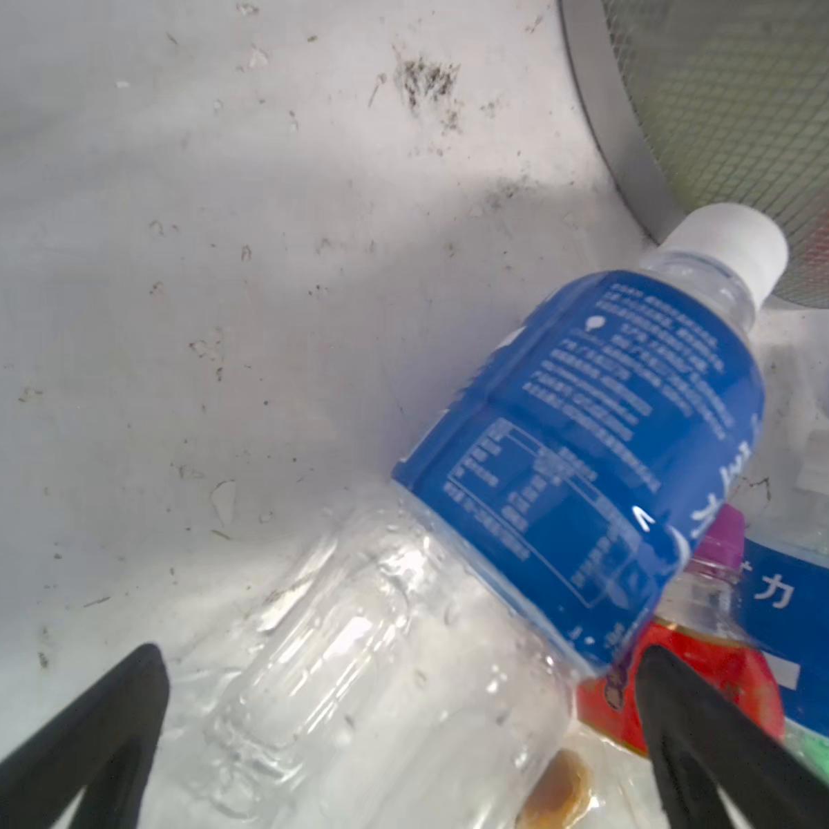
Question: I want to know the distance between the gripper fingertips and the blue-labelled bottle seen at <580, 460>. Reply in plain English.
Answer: It measures 2.1 in.

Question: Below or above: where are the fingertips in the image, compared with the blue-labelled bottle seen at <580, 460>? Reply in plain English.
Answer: The fingertips appear below the blue-labelled bottle seen at <580, 460> in the image.

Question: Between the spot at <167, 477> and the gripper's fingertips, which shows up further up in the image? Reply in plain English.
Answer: In the image, the spot at <167, 477> appears further up.

